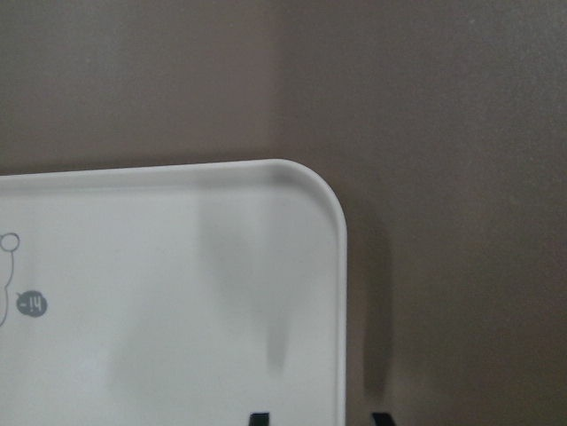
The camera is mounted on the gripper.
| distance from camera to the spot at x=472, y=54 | 0.167 m. |
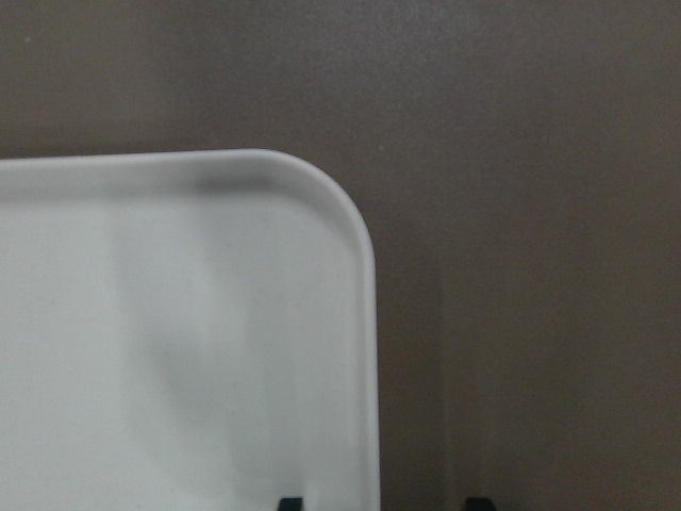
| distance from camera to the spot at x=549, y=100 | 0.143 m. |
